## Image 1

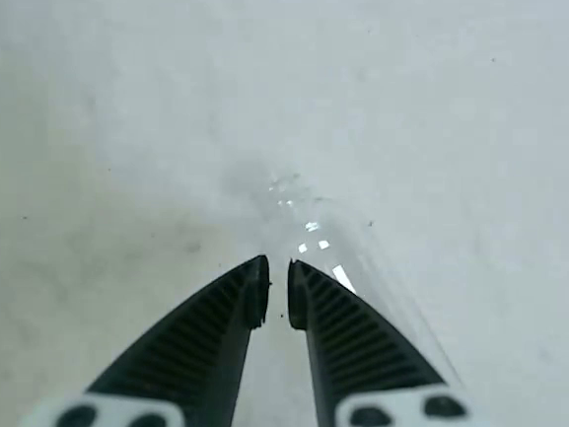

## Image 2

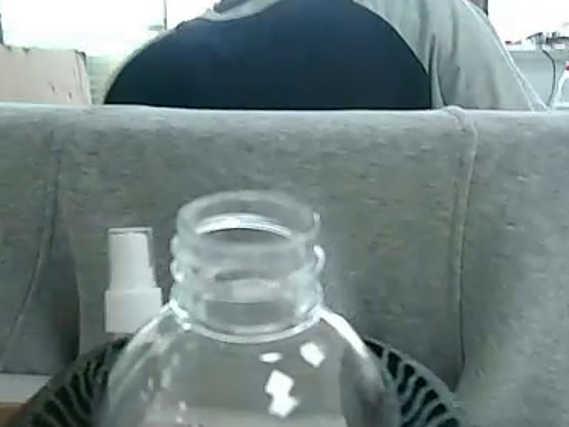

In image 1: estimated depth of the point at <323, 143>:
18.1 cm
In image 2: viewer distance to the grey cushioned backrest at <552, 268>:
39.9 cm
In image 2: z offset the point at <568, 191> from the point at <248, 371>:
28.5 cm
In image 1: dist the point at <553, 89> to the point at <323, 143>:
9.3 cm
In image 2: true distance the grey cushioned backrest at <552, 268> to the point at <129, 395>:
34.4 cm
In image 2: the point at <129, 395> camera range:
10.5 cm
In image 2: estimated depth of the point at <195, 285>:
10.4 cm
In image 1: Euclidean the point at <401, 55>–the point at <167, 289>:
13.5 cm
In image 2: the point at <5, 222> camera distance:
47.0 cm
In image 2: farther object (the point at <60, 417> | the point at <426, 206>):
The point at <426, 206>
